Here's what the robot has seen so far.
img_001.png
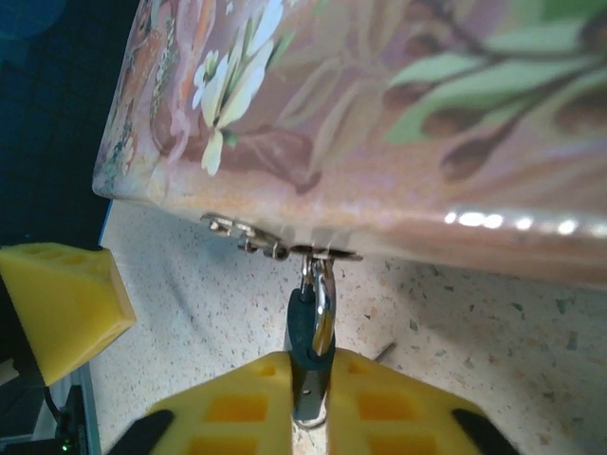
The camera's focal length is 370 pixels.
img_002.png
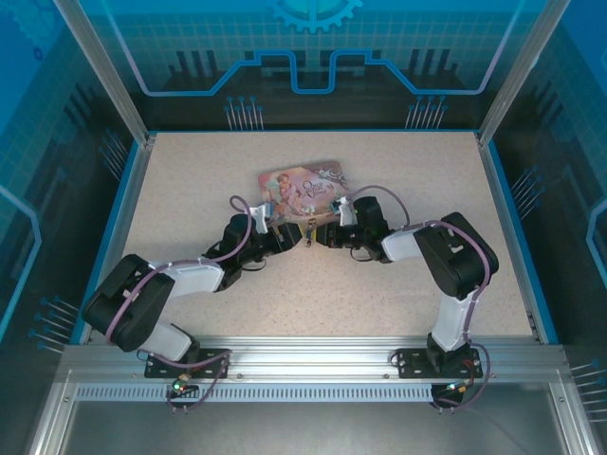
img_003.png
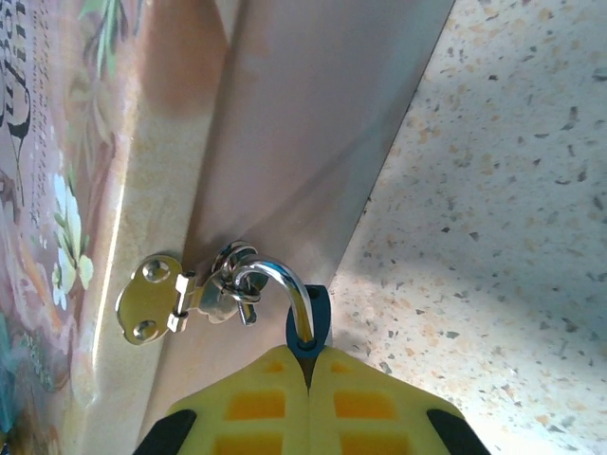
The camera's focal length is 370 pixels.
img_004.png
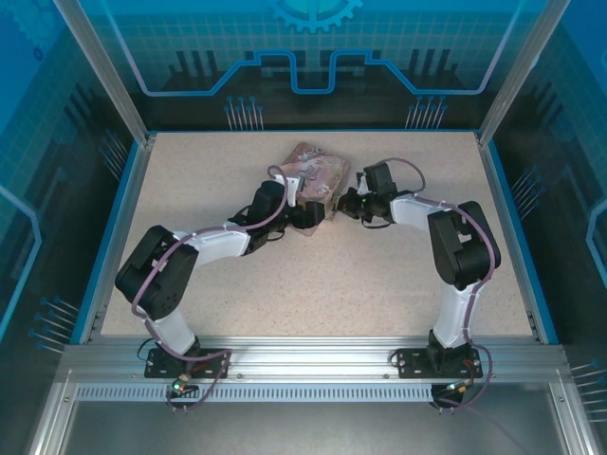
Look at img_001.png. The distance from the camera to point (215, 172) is 0.070 m.
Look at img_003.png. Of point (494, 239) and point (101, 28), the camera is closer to point (101, 28).
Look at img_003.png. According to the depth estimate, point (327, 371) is 0.078 m from the camera.
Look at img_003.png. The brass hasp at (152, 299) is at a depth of 0.077 m.
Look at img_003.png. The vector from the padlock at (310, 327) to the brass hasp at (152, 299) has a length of 0.037 m.
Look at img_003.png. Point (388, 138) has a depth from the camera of 0.119 m.
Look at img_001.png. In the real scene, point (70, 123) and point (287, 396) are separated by 0.644 m, point to point.
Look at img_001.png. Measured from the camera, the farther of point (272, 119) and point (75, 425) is point (75, 425).
